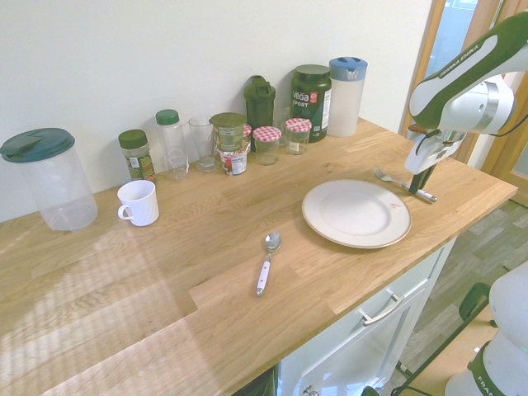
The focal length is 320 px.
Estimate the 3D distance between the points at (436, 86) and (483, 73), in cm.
9.2
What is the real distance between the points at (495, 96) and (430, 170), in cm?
26.0
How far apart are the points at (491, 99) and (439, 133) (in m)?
0.145
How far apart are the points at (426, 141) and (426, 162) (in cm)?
5.3
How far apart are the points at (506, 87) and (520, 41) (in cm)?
19.2
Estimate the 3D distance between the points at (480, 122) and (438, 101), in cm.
10.0
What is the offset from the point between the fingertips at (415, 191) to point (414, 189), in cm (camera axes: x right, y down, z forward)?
-1.0, -0.6, -1.7
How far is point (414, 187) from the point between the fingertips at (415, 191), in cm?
2.5
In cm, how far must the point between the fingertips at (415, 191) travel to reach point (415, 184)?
3.5
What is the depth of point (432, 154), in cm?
74.5
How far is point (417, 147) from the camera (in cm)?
70.6
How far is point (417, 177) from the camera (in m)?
0.822
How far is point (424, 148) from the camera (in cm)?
70.8
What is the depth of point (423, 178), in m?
0.812
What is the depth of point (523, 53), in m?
0.435
